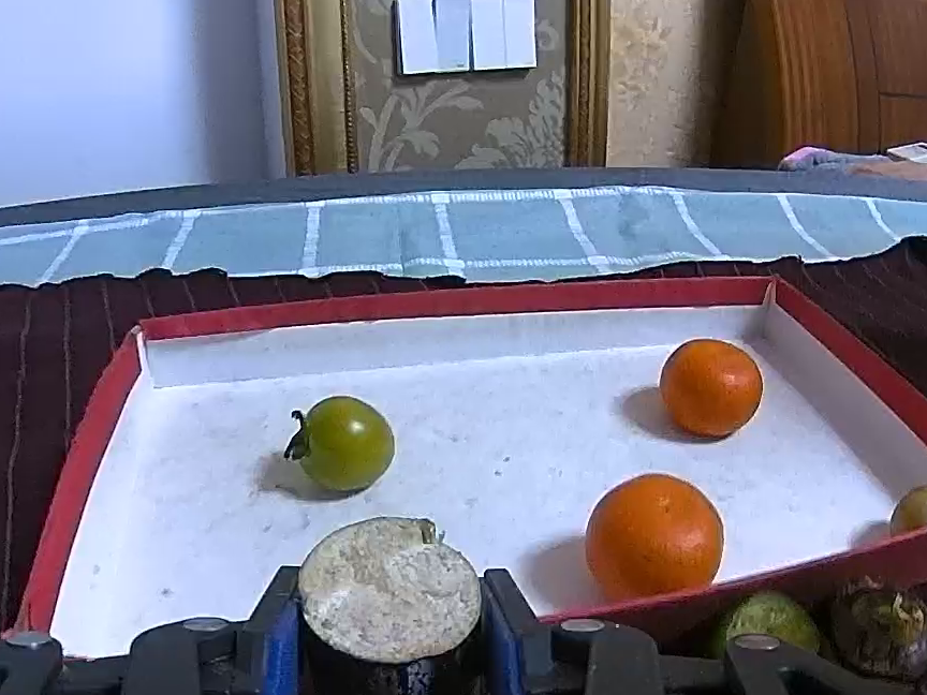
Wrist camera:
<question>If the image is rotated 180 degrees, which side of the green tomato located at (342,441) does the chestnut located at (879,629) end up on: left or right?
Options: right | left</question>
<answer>left</answer>
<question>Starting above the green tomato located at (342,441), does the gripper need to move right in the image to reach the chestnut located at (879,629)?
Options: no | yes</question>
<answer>yes</answer>
